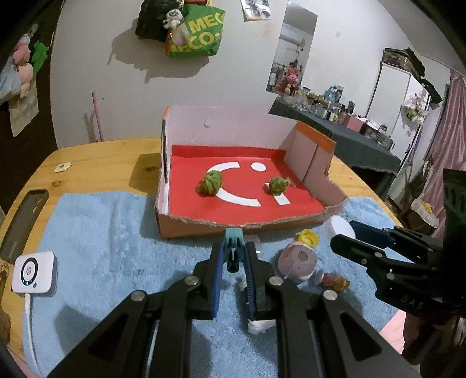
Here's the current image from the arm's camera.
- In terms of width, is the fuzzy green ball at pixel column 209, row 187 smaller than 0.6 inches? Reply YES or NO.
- NO.
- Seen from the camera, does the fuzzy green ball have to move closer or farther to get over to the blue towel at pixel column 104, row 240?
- Closer.
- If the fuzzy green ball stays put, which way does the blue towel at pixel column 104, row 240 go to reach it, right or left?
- Right.
